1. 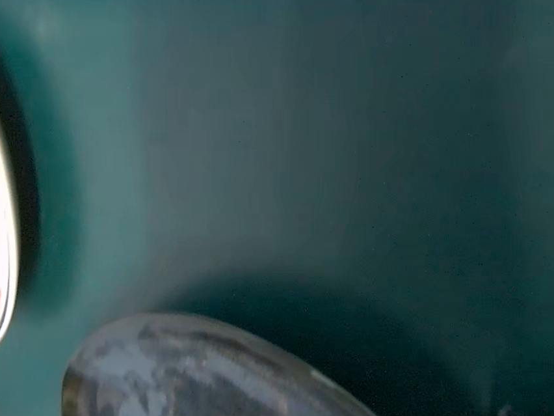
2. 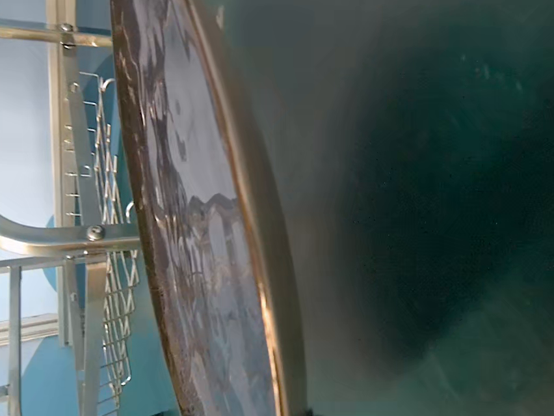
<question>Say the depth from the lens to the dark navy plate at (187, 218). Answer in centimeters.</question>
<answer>14.9cm</answer>
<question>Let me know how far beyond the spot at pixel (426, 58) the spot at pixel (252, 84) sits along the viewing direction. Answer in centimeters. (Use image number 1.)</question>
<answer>2.8cm</answer>
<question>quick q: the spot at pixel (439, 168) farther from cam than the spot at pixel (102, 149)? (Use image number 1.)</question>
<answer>No</answer>
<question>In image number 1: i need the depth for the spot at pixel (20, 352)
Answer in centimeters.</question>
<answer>26.1cm</answer>
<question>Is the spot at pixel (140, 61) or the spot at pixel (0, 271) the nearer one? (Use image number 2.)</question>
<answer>The spot at pixel (140, 61)</answer>
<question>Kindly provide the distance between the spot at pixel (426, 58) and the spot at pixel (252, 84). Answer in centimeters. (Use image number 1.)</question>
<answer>4.9cm</answer>
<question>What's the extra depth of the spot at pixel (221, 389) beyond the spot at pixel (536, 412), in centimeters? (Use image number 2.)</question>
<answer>3.0cm</answer>
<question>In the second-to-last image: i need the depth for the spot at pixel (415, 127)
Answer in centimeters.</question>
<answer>10.0cm</answer>
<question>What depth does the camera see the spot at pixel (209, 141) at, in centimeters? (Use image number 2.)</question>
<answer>11.5cm</answer>
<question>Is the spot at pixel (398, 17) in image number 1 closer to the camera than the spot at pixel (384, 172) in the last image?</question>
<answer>Yes</answer>
